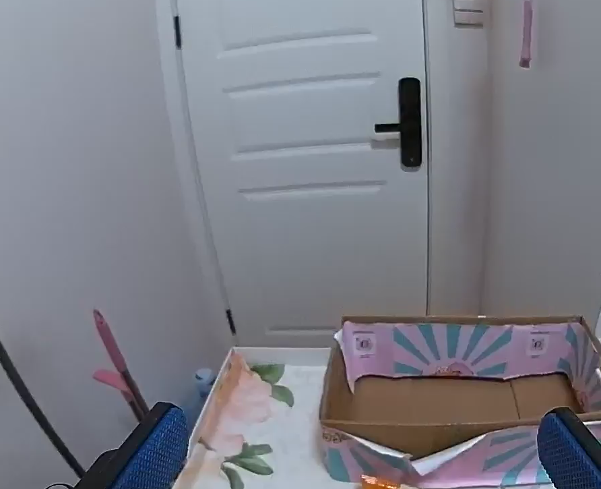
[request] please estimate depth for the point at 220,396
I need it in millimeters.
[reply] Approx. 504 millimeters.
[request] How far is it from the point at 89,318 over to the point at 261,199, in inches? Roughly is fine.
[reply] Approx. 27 inches.
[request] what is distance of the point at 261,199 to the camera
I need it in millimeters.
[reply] Approx. 1359 millimeters.
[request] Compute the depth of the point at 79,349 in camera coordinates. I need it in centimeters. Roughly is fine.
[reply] Approx. 84 centimeters.
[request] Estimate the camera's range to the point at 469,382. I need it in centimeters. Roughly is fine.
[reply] Approx. 48 centimeters.
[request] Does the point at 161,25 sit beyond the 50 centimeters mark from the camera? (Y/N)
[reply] Y.
